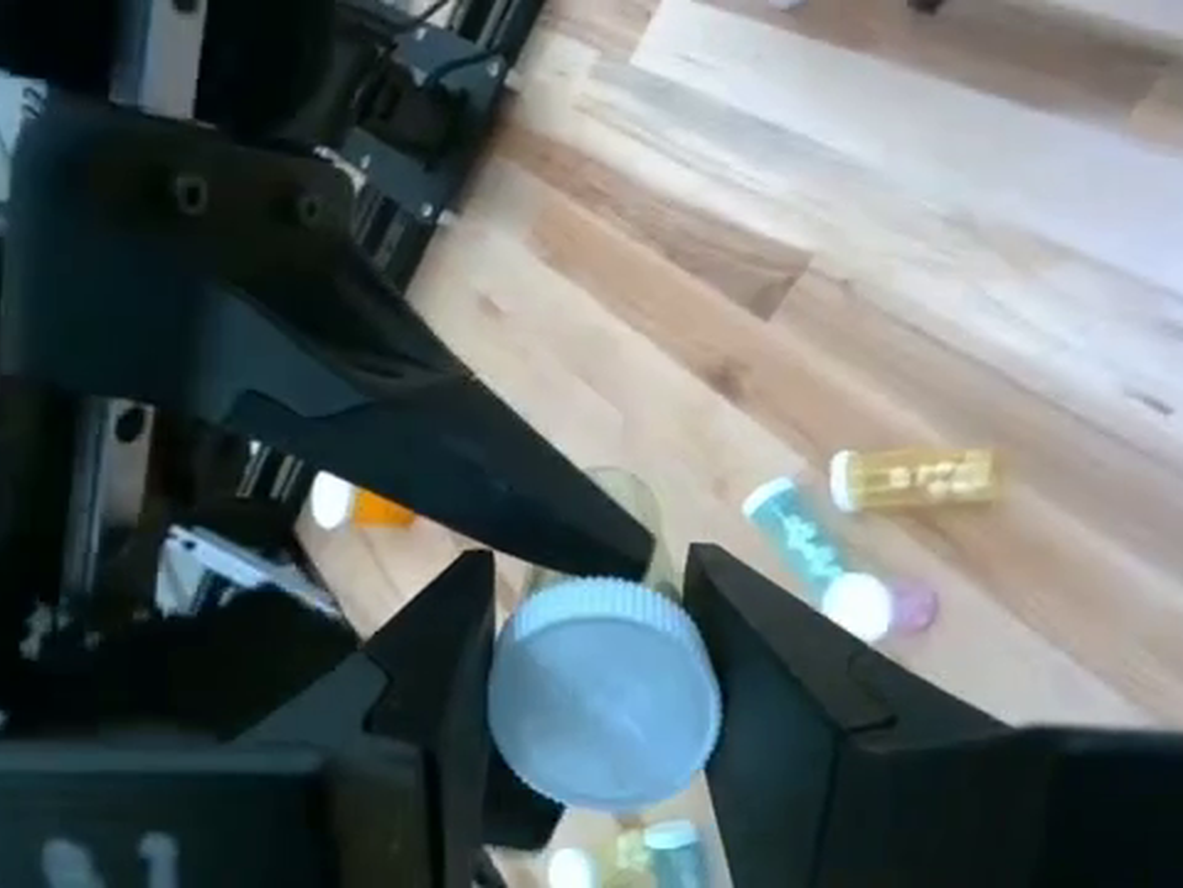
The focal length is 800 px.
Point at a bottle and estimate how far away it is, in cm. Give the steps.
Position in the image: (605, 711)
Endpoints: (489, 683), (687, 615)
Apparent span = sqrt((687 - 489)**2 + (683 - 615)**2) = 209 px
Actual span ~ 2.2 cm
Distance = focal length * actual span / apparent span = 800 * 2.2 / 209 = 8.4 cm
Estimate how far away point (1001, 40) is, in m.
0.346
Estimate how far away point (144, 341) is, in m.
0.100
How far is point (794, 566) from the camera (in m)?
0.385
